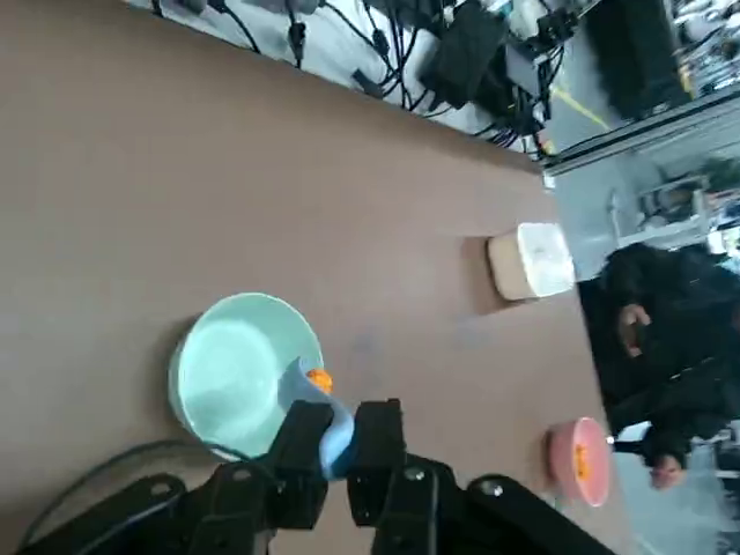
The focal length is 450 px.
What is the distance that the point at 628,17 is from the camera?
4100mm

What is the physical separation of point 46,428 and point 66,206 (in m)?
0.14

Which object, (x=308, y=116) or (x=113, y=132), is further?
(x=308, y=116)

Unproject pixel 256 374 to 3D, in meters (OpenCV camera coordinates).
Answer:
(-0.097, 0.076, 0.370)

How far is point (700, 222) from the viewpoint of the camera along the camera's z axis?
178.65 inches

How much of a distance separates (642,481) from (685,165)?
360.4 cm

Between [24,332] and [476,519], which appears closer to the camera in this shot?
[476,519]

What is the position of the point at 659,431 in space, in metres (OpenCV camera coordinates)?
(0.925, 0.484, 1.433)

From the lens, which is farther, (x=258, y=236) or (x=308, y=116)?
(x=308, y=116)

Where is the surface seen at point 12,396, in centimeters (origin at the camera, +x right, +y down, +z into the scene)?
(-20.6, 6.5, 25.3)

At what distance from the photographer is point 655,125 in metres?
0.88

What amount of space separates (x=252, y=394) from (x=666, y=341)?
145.5 cm

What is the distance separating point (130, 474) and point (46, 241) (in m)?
0.16

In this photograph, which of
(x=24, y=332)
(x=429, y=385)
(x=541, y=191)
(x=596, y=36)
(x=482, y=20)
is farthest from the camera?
(x=596, y=36)

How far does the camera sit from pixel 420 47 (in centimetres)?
69.2

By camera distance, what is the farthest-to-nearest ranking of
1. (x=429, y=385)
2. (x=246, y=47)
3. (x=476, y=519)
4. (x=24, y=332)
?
(x=429, y=385) > (x=246, y=47) > (x=24, y=332) > (x=476, y=519)

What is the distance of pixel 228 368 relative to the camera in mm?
352

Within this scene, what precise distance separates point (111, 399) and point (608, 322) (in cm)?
153.4

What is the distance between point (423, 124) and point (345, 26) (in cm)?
17.1

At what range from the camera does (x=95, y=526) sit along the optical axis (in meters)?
0.08

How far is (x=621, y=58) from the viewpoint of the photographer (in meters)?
4.25

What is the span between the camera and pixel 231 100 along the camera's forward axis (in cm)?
41.2

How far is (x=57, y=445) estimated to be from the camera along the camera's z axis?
0.26 meters
